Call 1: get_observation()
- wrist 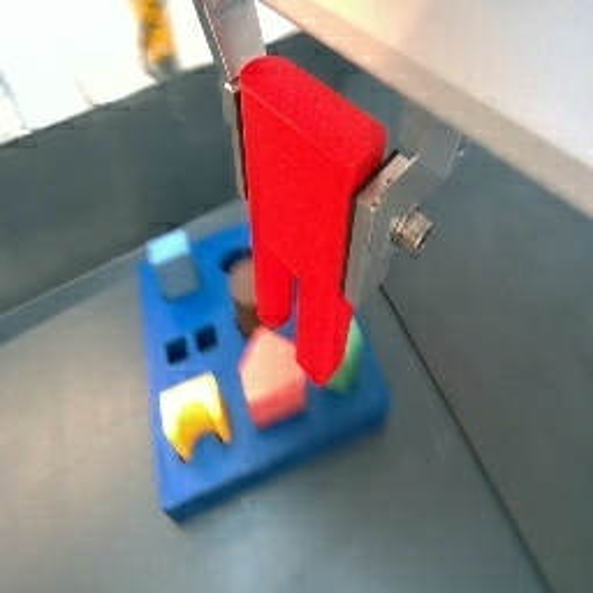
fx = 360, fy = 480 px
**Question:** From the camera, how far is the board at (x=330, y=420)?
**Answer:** 13.7 inches, roughly.

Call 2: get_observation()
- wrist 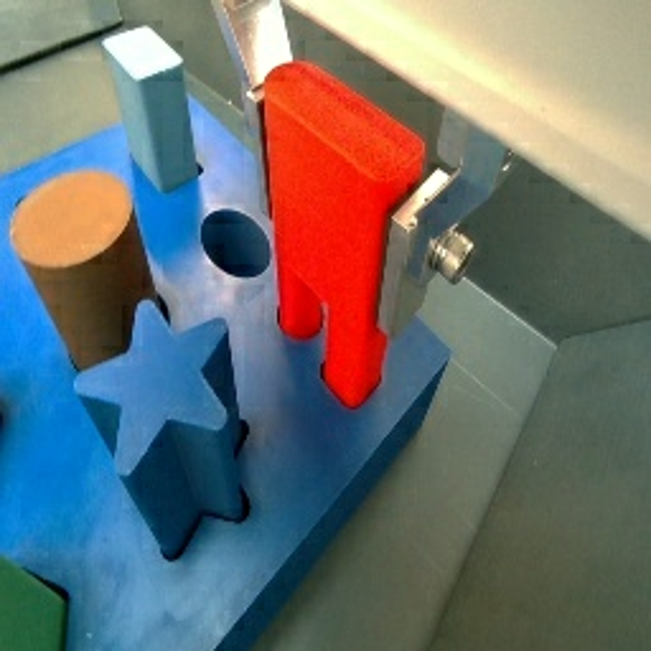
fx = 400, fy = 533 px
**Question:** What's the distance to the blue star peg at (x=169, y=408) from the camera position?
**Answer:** That's 4.2 inches.

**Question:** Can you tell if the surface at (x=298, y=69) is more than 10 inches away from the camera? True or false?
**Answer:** False.

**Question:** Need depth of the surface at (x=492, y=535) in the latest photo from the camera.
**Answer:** The camera is 7.2 inches from the surface at (x=492, y=535) in the latest photo.

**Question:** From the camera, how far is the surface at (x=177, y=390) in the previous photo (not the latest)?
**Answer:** Approximately 12.4 inches.

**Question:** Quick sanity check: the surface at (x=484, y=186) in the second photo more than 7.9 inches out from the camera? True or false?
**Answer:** False.

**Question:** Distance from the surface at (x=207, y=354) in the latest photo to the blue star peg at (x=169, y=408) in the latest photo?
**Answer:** I'd say 0.6 inches.

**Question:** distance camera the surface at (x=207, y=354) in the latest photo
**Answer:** 4.5 inches from the camera.

